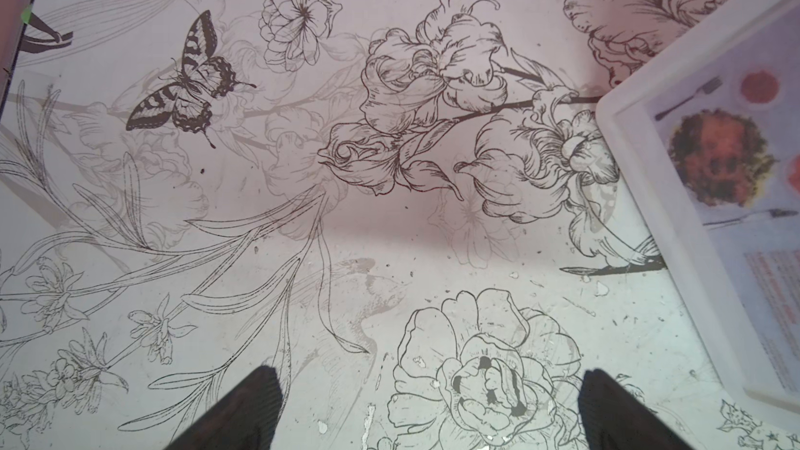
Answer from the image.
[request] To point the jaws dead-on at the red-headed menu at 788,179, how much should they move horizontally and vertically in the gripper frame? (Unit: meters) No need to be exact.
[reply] 0.13m right / 0.04m up.
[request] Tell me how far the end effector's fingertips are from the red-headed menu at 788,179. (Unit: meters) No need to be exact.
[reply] 0.15m.
